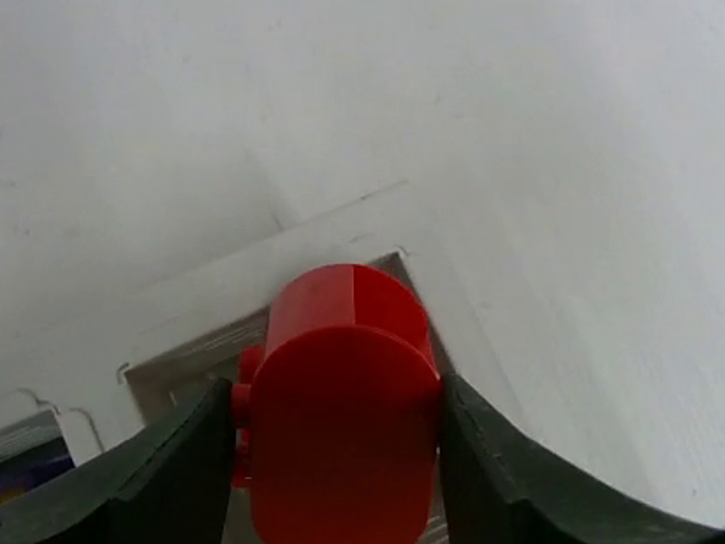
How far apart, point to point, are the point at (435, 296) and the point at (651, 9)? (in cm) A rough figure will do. 27
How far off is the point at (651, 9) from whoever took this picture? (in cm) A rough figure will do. 37
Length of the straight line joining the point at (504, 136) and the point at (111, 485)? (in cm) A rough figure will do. 28
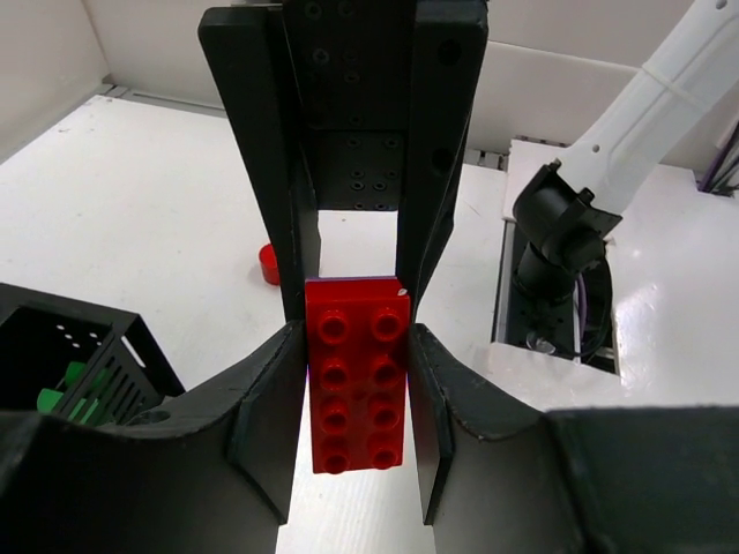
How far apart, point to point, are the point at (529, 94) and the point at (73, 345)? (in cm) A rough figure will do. 65
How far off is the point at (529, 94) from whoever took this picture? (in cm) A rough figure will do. 66
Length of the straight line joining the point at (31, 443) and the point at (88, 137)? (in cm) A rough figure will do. 79
